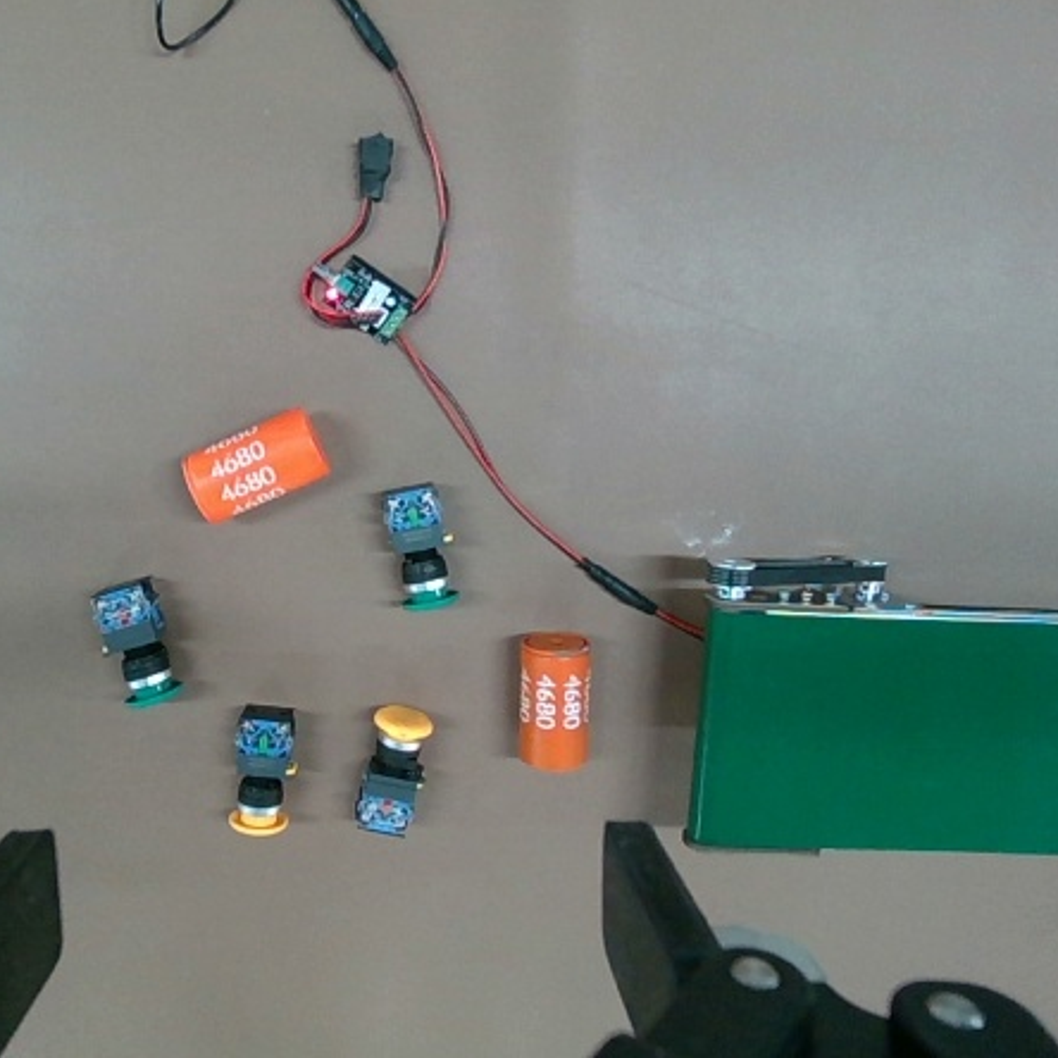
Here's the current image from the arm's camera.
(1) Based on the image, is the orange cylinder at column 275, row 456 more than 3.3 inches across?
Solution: No
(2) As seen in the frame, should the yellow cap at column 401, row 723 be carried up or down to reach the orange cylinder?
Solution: Up
